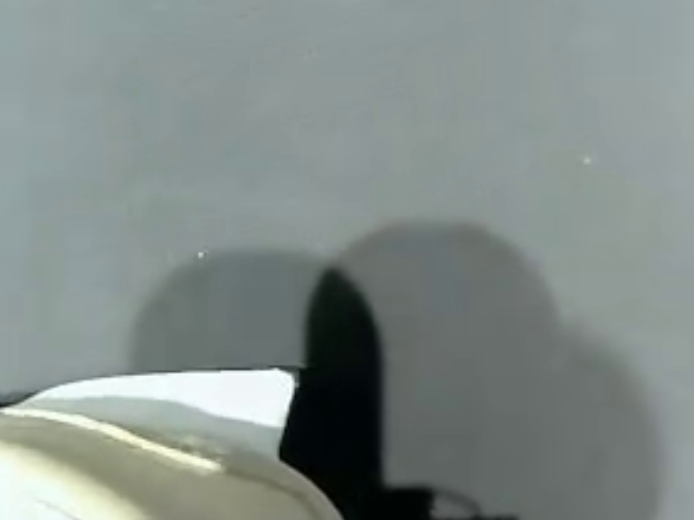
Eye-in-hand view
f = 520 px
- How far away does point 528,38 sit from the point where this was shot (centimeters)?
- 15.7 centimeters
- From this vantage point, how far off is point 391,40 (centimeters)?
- 15.7 centimeters
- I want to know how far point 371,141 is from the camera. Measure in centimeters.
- 15.1 centimeters
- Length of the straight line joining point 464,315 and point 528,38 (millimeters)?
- 97 millimeters
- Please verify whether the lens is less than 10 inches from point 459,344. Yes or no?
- Yes
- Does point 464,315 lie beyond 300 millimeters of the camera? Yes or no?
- No
